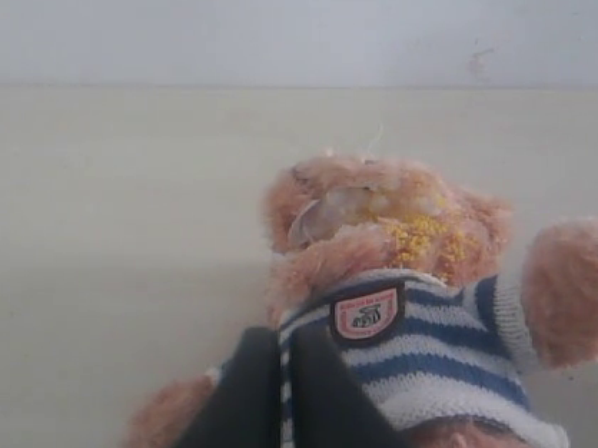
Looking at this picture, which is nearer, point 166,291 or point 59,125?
point 166,291

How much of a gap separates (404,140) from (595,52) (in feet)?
0.709

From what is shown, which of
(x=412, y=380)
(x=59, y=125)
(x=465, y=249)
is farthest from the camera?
(x=59, y=125)

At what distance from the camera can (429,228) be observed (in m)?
0.327

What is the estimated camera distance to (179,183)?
0.528 meters

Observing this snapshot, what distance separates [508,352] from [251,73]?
0.465m

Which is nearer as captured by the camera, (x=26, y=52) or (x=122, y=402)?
(x=122, y=402)

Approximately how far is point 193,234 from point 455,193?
0.624ft

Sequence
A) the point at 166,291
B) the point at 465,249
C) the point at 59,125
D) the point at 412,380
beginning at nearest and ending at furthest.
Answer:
1. the point at 412,380
2. the point at 465,249
3. the point at 166,291
4. the point at 59,125

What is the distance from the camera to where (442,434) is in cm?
22.6

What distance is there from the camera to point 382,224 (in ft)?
1.055

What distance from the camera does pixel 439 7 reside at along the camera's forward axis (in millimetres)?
631

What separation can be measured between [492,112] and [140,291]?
0.370m

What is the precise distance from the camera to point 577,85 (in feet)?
2.213

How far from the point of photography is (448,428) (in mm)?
227

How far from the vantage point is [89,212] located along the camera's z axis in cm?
49.4

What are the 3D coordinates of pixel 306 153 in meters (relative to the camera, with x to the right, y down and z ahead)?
(0.006, -0.057, 0.570)

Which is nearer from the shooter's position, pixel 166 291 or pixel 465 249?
pixel 465 249

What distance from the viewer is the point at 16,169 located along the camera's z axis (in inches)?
21.40

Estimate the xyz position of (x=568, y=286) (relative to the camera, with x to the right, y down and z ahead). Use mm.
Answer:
(96, 22, 256)

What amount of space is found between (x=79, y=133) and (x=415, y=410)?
0.454 meters

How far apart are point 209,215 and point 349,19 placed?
0.256 metres

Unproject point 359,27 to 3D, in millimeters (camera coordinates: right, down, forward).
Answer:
(56, -181, 643)
